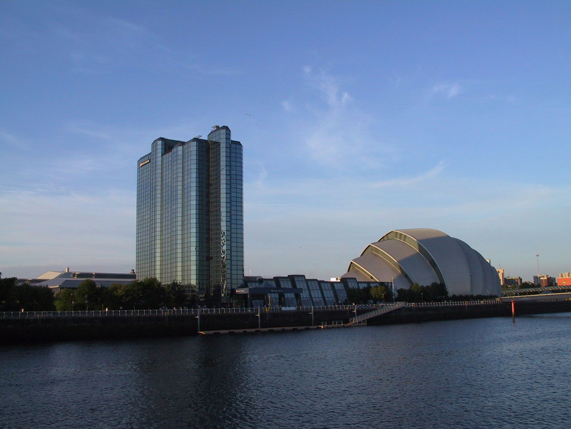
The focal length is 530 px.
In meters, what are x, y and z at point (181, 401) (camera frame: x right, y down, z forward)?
(-7.56, 13.56, 38.59)

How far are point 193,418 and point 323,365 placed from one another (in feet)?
73.8

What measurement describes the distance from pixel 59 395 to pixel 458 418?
29585mm

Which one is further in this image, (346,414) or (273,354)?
(273,354)

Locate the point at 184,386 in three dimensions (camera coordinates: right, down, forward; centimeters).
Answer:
(-833, 1411, 4369)

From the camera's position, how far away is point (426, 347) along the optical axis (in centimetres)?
6788

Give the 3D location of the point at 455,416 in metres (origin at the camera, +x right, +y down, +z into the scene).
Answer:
(10.90, 12.94, 33.97)

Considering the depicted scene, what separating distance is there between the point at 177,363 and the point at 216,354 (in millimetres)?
8014

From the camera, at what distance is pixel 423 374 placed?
48.3 m

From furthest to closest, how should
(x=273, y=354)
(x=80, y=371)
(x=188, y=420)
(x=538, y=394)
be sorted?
1. (x=273, y=354)
2. (x=80, y=371)
3. (x=538, y=394)
4. (x=188, y=420)

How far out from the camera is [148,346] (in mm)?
73312

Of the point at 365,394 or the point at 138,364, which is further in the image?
the point at 138,364

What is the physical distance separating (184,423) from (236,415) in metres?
3.62

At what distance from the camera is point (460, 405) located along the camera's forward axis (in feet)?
121

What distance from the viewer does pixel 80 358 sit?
6050cm

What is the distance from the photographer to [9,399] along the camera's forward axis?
39656mm

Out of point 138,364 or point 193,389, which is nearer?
point 193,389

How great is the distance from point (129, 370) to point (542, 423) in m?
36.4

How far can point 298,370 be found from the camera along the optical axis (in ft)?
170

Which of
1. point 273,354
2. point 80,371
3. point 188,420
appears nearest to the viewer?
point 188,420

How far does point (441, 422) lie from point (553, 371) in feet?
73.8

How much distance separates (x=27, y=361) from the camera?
57.9 meters

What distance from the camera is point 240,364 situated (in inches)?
2178
